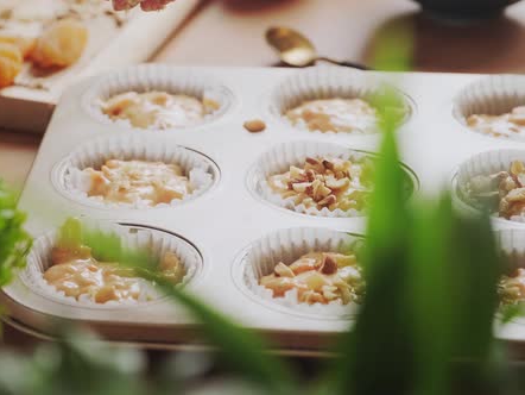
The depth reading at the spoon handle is 831 mm.
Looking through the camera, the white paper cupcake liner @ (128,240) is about 679 mm away.
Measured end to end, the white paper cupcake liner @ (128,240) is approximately 77 mm.
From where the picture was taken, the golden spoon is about 849 mm away.
